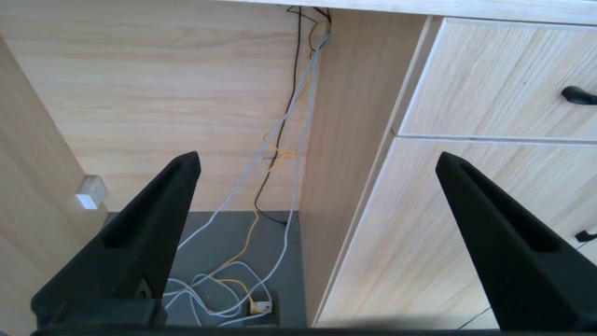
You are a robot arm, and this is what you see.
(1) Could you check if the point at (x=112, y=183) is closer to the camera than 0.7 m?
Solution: no
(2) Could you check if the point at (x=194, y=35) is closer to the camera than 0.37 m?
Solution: no
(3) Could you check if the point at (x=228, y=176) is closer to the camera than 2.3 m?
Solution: yes
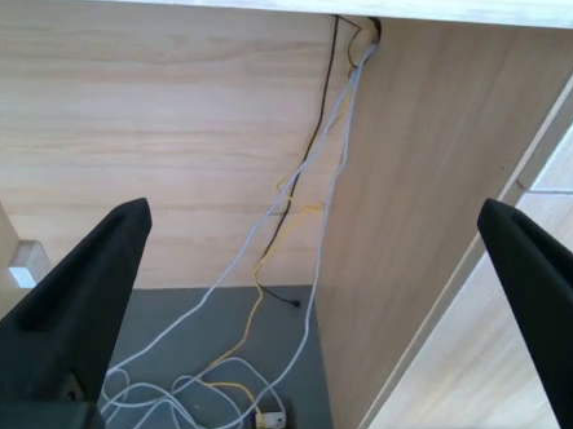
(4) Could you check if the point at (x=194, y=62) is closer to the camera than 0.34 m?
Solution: no
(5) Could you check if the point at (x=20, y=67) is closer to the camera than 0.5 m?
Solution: no
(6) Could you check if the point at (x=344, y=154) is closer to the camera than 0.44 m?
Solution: no
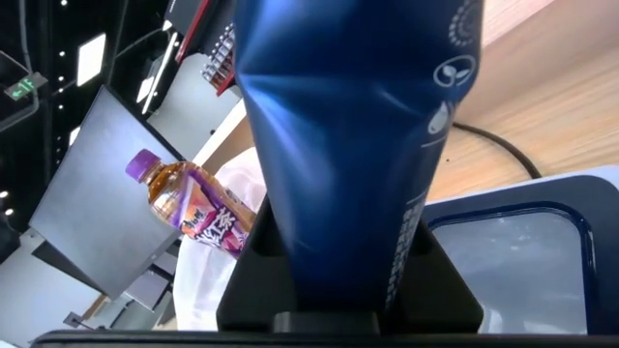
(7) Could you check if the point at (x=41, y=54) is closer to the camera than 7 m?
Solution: yes
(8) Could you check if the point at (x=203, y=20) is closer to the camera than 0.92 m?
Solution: no
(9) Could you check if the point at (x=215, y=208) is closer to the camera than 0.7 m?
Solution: yes
